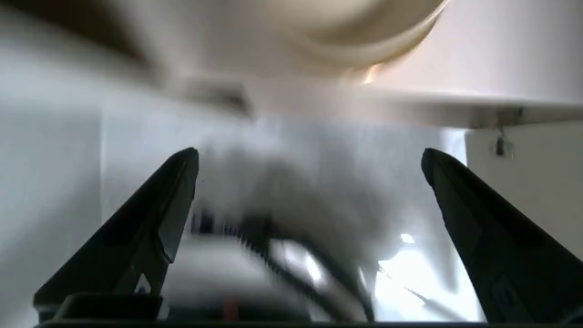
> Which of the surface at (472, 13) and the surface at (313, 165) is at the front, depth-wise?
The surface at (472, 13), I think.
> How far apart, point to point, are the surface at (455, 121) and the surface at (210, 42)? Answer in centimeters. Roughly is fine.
About 45 cm.
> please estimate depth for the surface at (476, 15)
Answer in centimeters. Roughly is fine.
Estimated at 24 cm.
